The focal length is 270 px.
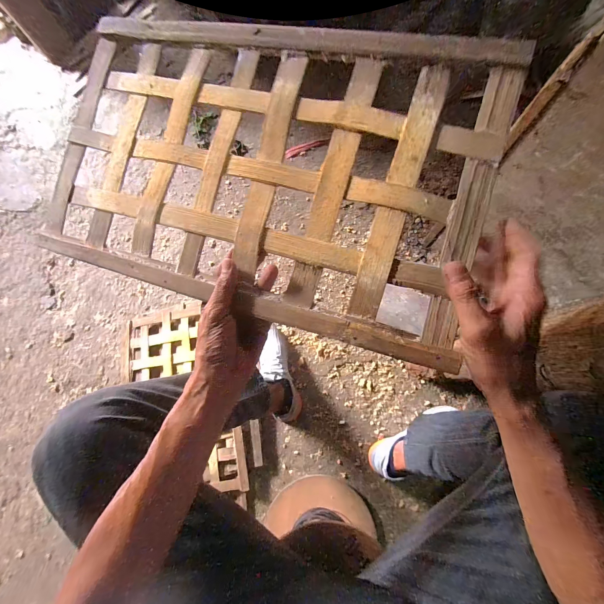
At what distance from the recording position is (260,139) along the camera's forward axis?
319 millimetres

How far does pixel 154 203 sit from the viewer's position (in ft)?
1.127

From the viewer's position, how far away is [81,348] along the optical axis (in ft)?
2.810

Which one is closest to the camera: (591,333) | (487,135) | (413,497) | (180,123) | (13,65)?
(487,135)

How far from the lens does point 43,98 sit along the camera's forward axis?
106.8 cm

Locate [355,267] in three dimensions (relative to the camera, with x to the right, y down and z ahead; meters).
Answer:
(0.057, -0.036, 0.286)

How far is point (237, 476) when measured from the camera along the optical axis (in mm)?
721

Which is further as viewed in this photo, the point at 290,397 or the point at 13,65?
the point at 13,65

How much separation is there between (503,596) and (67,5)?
78.72 inches

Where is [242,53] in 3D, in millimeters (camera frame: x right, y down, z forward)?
(-73, -306, 335)

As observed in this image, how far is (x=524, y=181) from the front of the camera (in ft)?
1.645

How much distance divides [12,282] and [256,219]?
110.0cm

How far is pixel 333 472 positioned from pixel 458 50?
0.864 metres

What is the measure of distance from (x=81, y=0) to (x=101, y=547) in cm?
175.9

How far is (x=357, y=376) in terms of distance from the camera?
0.803 m

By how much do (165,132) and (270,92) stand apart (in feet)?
0.478

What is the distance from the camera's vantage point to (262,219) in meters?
0.311

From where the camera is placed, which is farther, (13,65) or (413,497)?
(13,65)

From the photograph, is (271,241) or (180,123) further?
(180,123)

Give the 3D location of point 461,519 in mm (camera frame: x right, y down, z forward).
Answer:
(222, 303, 378)

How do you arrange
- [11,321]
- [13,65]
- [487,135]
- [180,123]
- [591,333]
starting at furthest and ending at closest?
1. [13,65]
2. [11,321]
3. [180,123]
4. [591,333]
5. [487,135]

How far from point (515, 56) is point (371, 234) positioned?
0.209 m

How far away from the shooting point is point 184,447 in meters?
0.299
